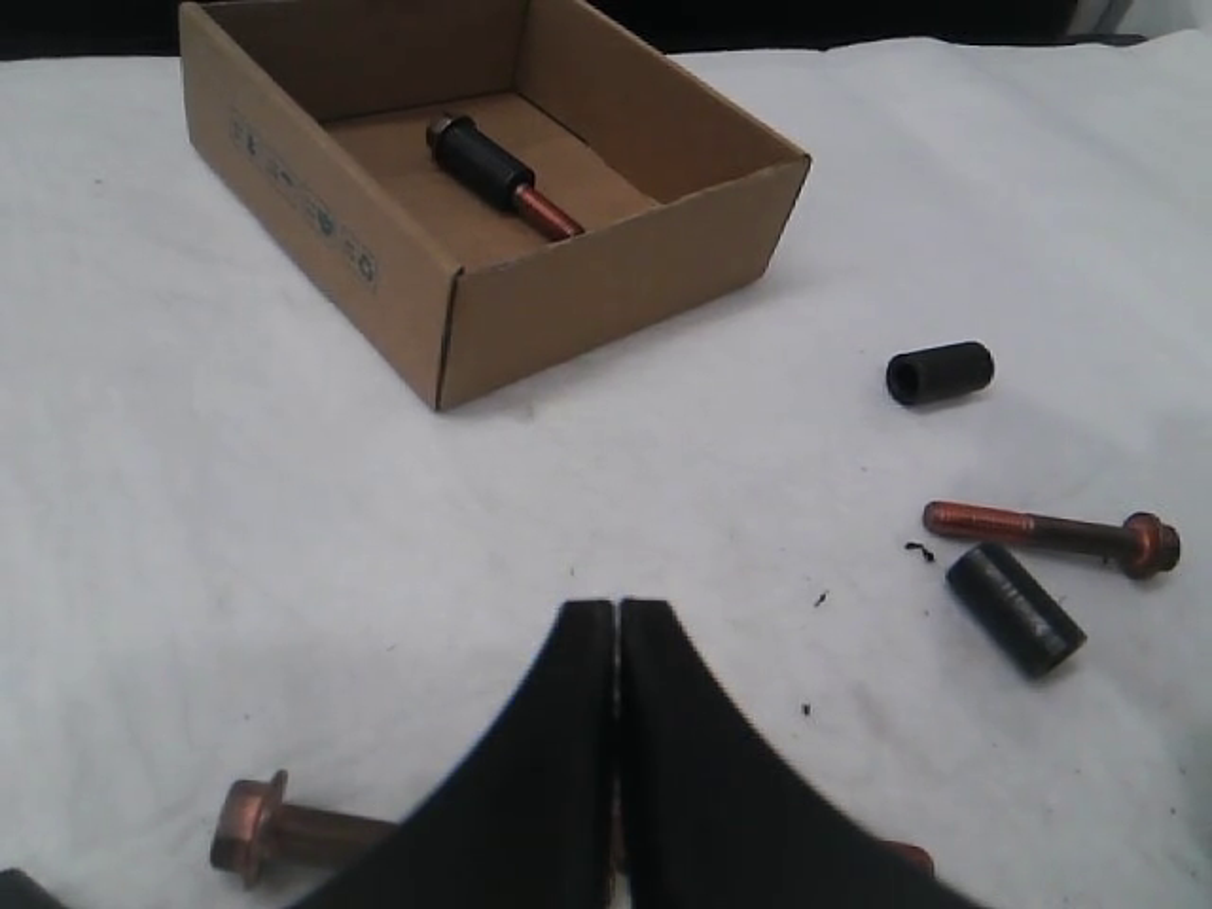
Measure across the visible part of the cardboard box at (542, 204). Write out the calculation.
Actual size ≈ 18.0 cm
Edge pixels: (247, 204), (792, 204)
Size in the image = 792 - 247 = 545 px
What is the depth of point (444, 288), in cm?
23.3
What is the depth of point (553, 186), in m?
0.360
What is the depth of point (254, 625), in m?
0.204
